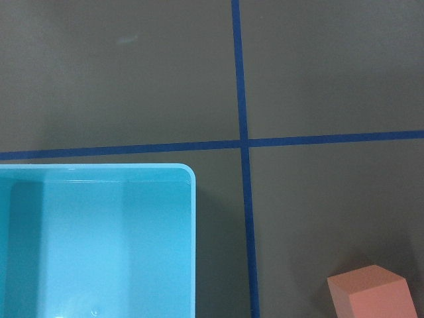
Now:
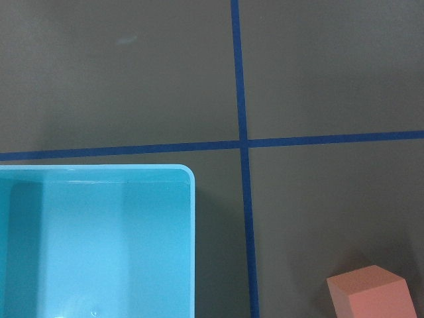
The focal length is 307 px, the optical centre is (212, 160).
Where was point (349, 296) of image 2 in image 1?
[349, 295]
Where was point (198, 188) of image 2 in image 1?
[199, 187]
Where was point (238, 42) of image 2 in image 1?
[239, 42]
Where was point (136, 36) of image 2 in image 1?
[136, 36]
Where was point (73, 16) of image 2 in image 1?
[74, 16]
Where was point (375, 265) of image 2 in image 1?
[375, 265]
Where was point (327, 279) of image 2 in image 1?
[328, 278]
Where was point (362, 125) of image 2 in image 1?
[362, 125]
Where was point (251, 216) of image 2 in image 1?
[251, 216]
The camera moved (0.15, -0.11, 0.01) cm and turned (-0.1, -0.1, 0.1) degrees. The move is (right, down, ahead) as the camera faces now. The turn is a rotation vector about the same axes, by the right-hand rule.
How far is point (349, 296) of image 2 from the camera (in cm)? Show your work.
Same point in image 1: (349, 295)
Lens distortion: small
Corrected for the turn = (349, 295) rotated by (0.1, 0.1, -0.1) degrees = (350, 294)
Disparity in y = 294 - 296 = -2 px, too small to triangulate
Estimated depth ≈ 31.3 cm
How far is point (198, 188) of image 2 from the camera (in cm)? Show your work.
Same point in image 1: (199, 187)
Lens distortion: small
Corrected for the turn = (199, 187) rotated by (0.1, 0.1, -0.1) degrees = (200, 186)
Disparity in x = 200 - 198 = 2 px, too small to triangulate
Estimated depth ≈ 38.4 cm
